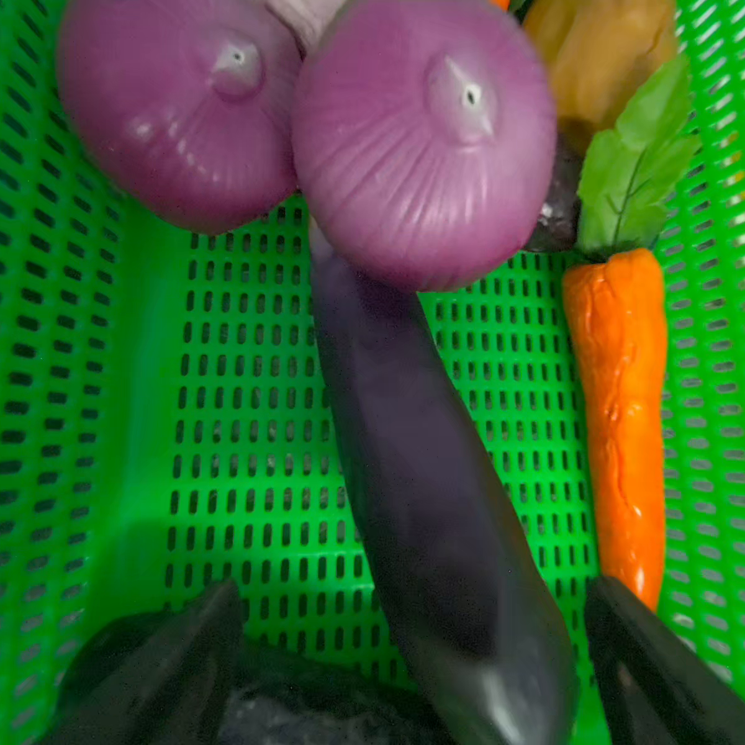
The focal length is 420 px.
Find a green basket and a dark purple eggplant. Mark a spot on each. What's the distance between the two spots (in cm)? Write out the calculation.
Green basket: pixel (69, 448), depth ≈ 12.9 cm
Dark purple eggplant: pixel (478, 632), depth ≈ 10.9 cm
Offset across the image ≈ 13.0 cm
Depth offset = 12.9 − 10.9 = 2.0 cm
Distance = √(offset across the image² + depth offset²) = √(13.0² + 2.0²) = 13.2 cm
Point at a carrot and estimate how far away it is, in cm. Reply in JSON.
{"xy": [615, 314], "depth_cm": 14.8}
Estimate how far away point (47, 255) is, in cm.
12.3
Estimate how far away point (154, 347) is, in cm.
15.3
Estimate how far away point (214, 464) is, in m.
0.154
